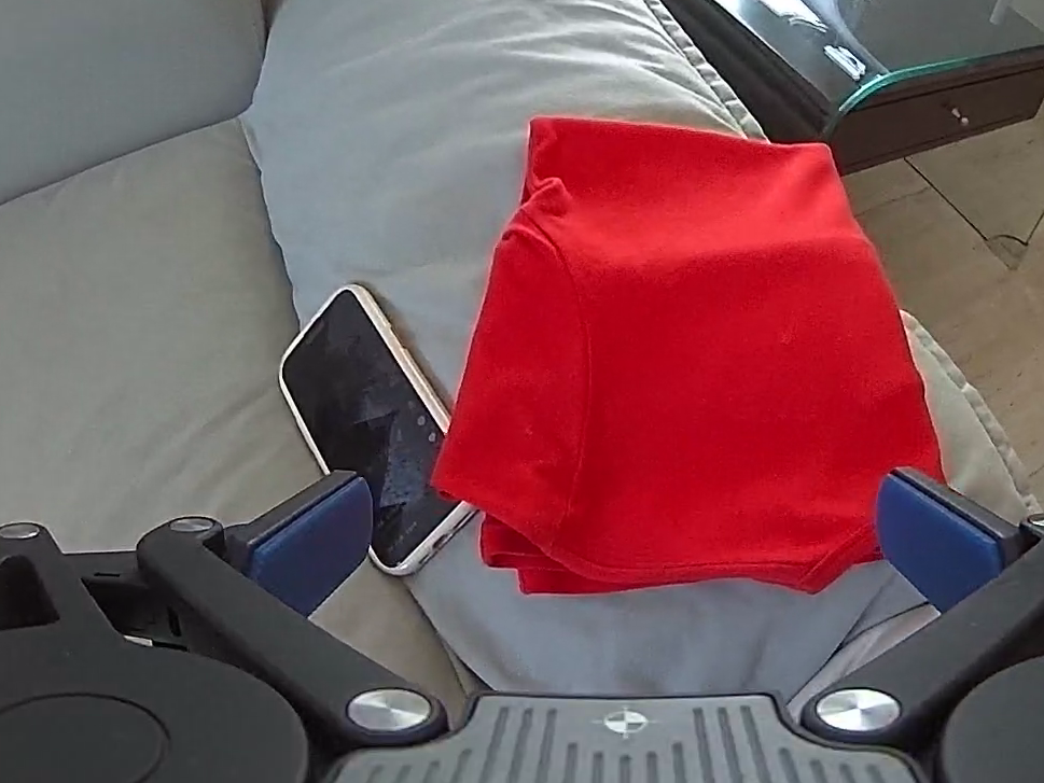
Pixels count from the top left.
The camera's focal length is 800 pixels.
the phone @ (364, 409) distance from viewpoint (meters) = 0.383
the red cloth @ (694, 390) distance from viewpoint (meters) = 0.338
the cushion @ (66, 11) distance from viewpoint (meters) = 0.493
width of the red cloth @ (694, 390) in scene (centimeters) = 19.7
